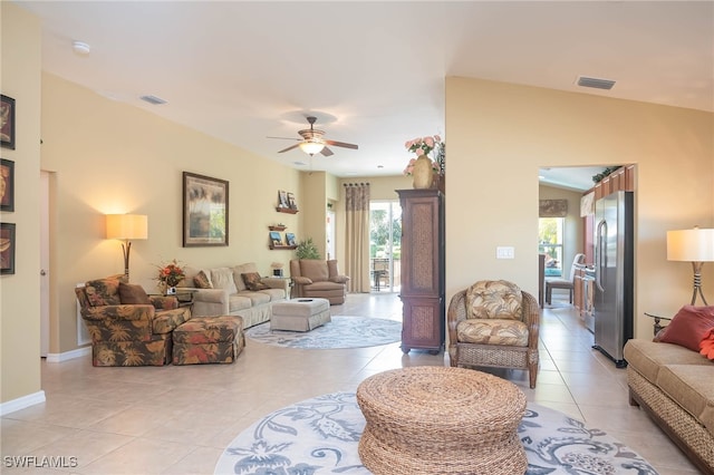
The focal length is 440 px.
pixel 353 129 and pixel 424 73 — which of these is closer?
pixel 424 73

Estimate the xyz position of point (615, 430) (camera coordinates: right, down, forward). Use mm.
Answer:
(1721, 1290, 2941)

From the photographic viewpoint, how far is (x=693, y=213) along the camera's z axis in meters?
4.36

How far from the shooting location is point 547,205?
1033 centimetres

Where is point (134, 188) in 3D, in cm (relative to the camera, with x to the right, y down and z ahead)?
(-286, -62, 567)

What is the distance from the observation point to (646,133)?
4.43m

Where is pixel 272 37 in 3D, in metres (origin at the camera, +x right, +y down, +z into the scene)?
(-0.71, -1.68, 3.70)

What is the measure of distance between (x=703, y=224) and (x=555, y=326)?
2819 mm

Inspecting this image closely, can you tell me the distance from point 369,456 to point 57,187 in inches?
169

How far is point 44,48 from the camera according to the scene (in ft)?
13.0

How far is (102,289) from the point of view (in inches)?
179

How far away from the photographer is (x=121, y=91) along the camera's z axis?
16.6ft

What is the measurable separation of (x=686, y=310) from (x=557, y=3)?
2.44 m

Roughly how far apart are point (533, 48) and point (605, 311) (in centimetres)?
299

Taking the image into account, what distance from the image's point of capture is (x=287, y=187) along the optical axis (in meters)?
9.89

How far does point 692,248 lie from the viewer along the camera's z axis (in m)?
3.79

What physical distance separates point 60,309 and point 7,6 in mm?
2946

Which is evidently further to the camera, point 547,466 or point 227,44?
point 227,44

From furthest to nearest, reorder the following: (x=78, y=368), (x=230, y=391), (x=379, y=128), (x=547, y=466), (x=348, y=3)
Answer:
(x=379, y=128) → (x=78, y=368) → (x=230, y=391) → (x=348, y=3) → (x=547, y=466)

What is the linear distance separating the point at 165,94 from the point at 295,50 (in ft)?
6.68

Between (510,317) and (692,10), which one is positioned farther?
(510,317)

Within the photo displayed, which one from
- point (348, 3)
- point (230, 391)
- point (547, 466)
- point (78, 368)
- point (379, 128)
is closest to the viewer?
point (547, 466)

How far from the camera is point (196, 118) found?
616cm
